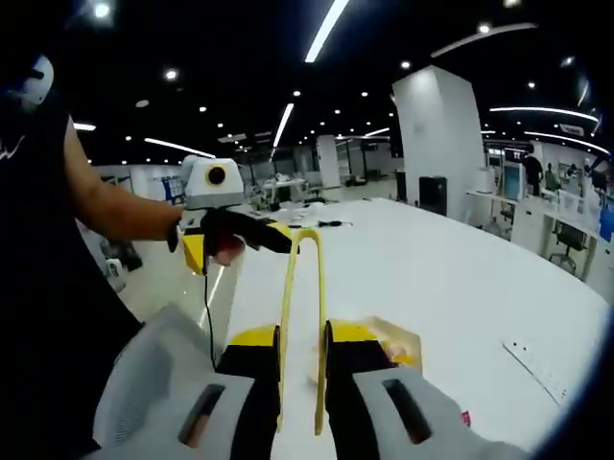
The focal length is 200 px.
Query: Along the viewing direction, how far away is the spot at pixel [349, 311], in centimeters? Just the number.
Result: 47.5
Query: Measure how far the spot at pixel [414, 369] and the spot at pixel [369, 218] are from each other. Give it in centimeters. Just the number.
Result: 106.6
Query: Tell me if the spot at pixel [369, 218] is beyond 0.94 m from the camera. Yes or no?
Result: yes
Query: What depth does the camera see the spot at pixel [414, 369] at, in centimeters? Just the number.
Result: 25.9
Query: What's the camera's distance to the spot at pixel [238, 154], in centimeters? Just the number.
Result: 570.3
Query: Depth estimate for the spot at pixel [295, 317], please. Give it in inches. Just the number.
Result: 19.0
